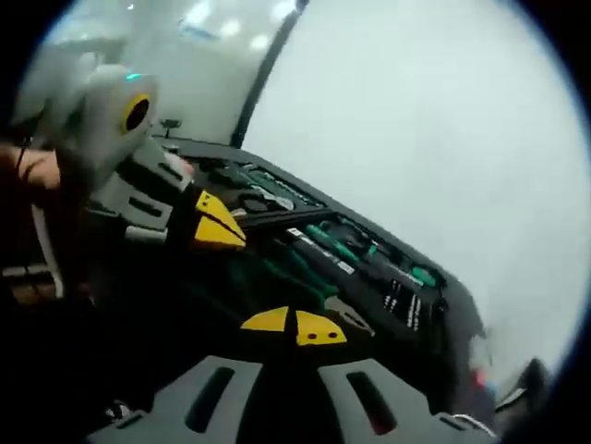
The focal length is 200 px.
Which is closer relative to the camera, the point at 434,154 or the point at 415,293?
the point at 415,293

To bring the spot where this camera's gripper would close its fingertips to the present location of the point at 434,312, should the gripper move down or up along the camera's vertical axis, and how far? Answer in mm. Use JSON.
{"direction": "down", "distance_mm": 70}

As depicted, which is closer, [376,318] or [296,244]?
[376,318]

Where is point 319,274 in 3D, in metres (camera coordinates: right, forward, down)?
(0.027, 0.199, 0.055)

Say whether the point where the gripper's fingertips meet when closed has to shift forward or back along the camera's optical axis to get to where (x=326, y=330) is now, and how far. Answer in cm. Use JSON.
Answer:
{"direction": "back", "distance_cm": 4.7}

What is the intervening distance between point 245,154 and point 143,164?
0.792 meters

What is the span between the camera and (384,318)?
0.165 m

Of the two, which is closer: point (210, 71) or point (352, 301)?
point (352, 301)

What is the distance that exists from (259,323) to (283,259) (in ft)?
0.372

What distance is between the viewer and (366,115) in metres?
0.609

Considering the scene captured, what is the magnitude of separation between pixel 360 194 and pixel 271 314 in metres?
0.637

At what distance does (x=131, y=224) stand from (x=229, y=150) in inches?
29.86

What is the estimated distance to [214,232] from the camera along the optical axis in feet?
0.464

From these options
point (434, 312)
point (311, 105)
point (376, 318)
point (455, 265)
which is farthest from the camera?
point (311, 105)

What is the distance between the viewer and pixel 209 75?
0.680 metres

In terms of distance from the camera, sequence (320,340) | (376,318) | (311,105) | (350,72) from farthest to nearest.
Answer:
1. (311,105)
2. (350,72)
3. (376,318)
4. (320,340)

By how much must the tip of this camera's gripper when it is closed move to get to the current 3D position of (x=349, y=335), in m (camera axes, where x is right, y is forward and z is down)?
(0.035, 0.008, 0.038)

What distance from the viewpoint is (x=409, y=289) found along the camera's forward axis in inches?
9.15

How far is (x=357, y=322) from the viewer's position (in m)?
0.152

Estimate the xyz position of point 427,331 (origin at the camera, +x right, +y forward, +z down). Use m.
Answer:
(0.153, 0.158, 0.126)

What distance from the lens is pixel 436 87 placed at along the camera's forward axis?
0.421m

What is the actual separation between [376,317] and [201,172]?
35.4 cm

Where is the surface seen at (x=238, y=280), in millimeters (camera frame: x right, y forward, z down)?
(-44, 149, 48)

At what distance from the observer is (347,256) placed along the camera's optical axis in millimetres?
258

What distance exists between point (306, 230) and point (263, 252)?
0.334 feet

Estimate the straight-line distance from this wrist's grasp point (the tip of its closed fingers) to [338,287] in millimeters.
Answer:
73

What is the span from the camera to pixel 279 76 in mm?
824
